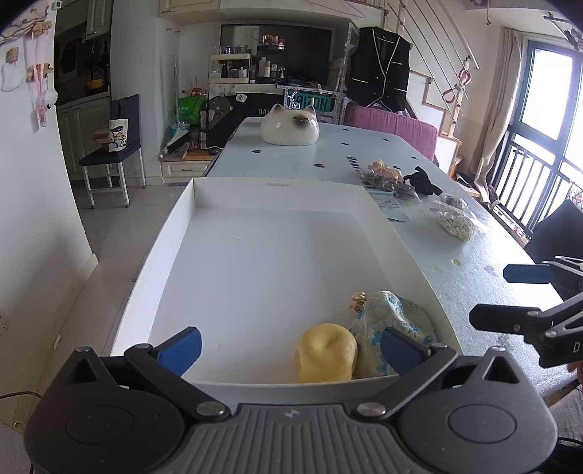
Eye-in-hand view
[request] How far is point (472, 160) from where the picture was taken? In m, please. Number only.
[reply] 2.43
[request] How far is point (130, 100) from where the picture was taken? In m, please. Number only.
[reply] 1.45
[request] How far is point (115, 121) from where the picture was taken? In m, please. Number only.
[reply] 1.38
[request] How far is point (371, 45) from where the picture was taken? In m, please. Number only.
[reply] 1.43
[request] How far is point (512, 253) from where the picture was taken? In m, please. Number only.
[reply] 0.43
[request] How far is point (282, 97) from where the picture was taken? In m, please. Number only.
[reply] 1.80
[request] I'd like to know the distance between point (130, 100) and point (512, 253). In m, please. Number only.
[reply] 2.25
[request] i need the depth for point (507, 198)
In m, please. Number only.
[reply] 2.20
